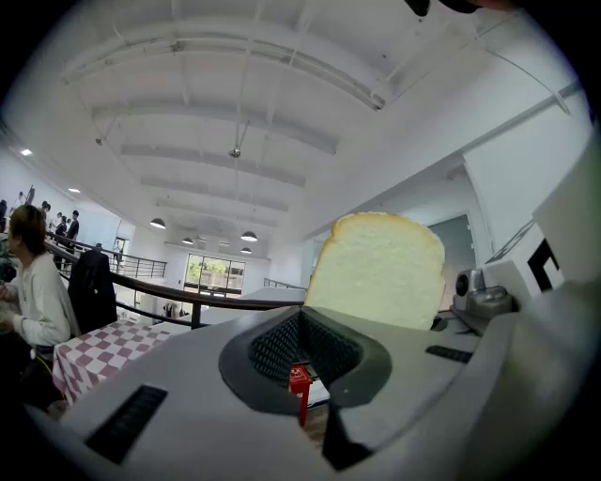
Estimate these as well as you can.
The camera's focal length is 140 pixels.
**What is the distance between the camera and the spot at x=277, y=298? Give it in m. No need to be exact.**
2.34 metres

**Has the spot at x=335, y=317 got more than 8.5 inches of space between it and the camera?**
no

